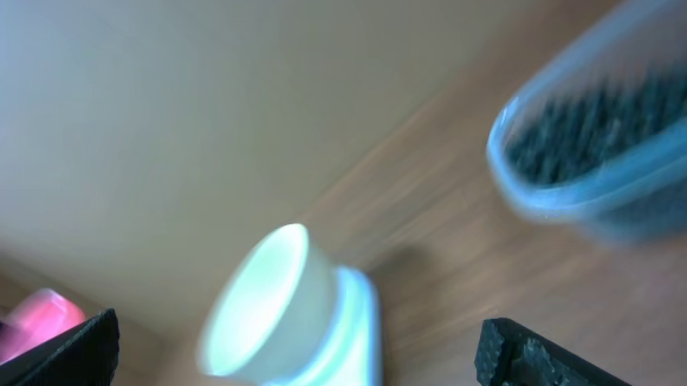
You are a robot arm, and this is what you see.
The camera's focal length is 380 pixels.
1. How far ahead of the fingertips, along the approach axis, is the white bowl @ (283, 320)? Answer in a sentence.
Along where the gripper points, the separation between its tips and the white bowl is 16.9cm.
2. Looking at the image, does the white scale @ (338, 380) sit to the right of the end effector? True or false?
True.
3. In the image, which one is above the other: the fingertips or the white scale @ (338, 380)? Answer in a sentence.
The fingertips appear above the white scale @ (338, 380) in the image.
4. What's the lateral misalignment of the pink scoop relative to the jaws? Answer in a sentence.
The horizontal offset in the image from the tool tip to the pink scoop is 25.8cm to the left.
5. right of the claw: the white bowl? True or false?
False.
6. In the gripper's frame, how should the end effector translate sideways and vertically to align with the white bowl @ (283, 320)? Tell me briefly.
Move 1.9cm to the left and 15.1cm down.
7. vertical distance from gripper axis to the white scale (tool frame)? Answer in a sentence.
Relative to where the jaws point in the wrist view, the white scale is 20.7cm down.
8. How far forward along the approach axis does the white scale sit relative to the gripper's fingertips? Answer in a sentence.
The gripper's remaining advance to be level with the white scale is 15.8cm.
